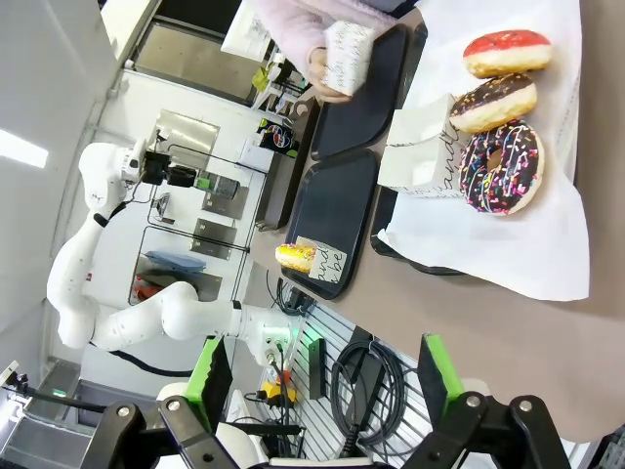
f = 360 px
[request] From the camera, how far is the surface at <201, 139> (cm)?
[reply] 381.6 cm
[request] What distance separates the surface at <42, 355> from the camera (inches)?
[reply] 131.9 in
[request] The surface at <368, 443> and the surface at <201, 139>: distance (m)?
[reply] 3.816 m
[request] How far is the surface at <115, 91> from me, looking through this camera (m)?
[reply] 3.491 m
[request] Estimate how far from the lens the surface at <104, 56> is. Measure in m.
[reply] 2.974 m
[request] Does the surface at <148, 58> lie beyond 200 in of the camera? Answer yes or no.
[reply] no
